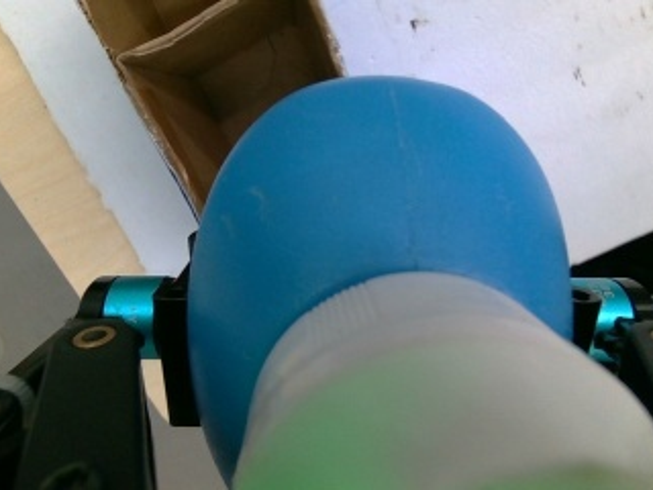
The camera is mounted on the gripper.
<question>distance from camera to the box @ <221, 70> (mm)?</question>
<answer>Around 362 millimeters.</answer>
<question>Compare the bottle @ <384, 205> with the spot at <623, 107>: which one is closer to the camera?</question>
<answer>The bottle @ <384, 205>.</answer>
<question>Judging by depth only, is the spot at <447, 215> nearer to the viewer than the spot at <115, 197>? Yes or no?</question>
<answer>Yes.</answer>
<question>How far off is the spot at <49, 86> from whoever took this picture (mm)?</question>
<answer>Around 368 millimeters.</answer>
<question>please estimate depth for the spot at <551, 158>
(Unit: mm)</question>
<answer>Around 394 millimeters.</answer>
<question>I want to know how far the spot at <574, 84> is from the camera. (Unit: mm)</question>
<answer>Around 377 millimeters.</answer>
<question>Can you tell how far the spot at <354, 276> is from the camera (mm)?</question>
<answer>Around 81 millimeters.</answer>
